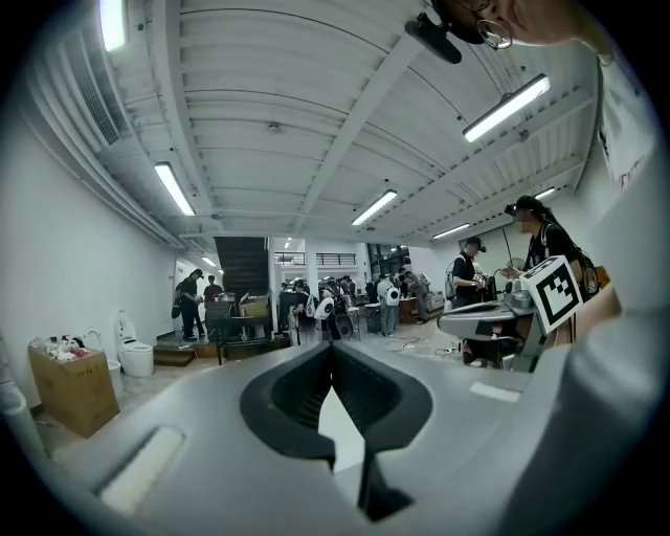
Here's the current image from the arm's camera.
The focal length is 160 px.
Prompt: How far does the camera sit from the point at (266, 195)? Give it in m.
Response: The range from the camera to the point at (266, 195) is 2.6 m.

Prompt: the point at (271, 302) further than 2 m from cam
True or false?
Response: true

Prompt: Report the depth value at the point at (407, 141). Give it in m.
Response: From where the picture was taken, the point at (407, 141) is about 1.7 m away.

